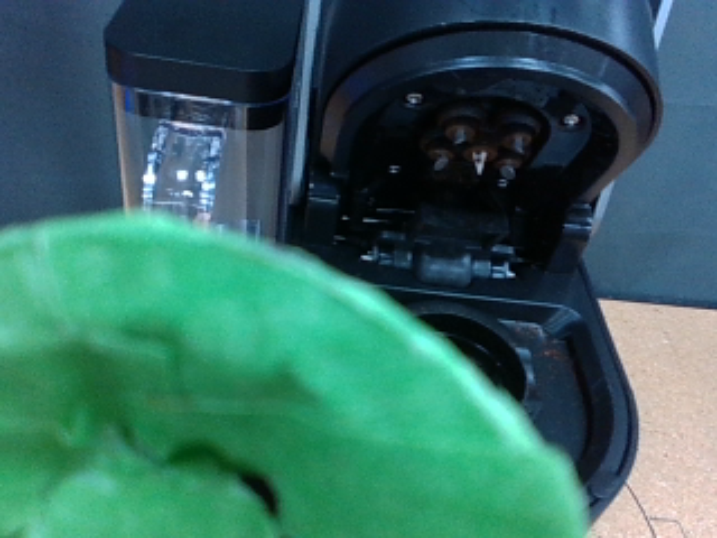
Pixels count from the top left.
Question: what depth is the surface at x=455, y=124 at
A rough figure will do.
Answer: 0.21m.

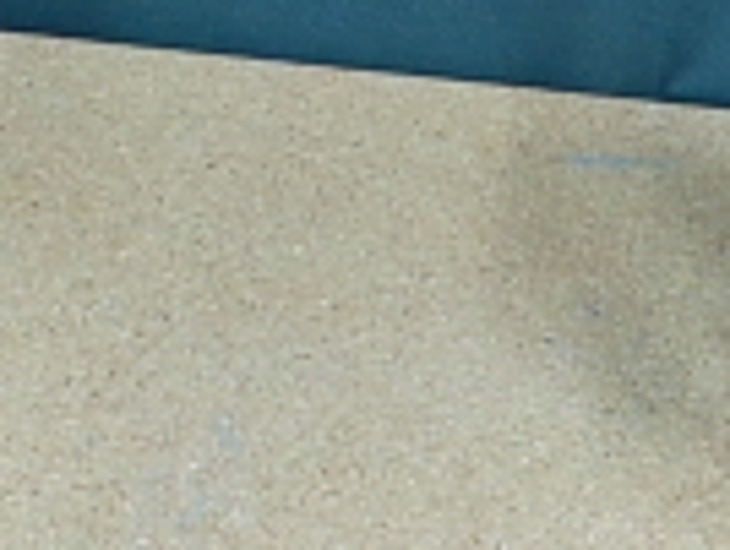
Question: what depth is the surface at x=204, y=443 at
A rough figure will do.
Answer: 0.54m.

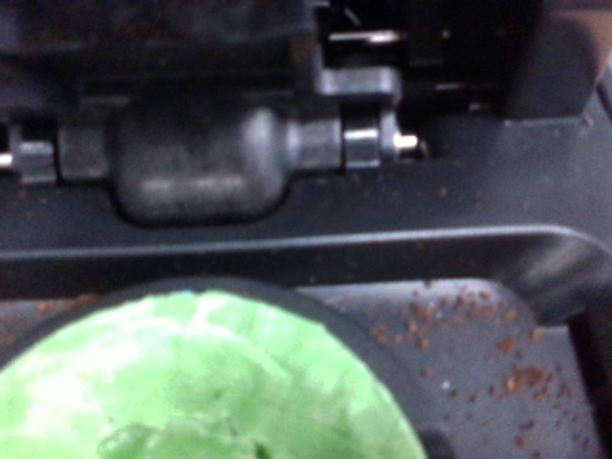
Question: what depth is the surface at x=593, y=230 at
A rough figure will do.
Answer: 0.07m.

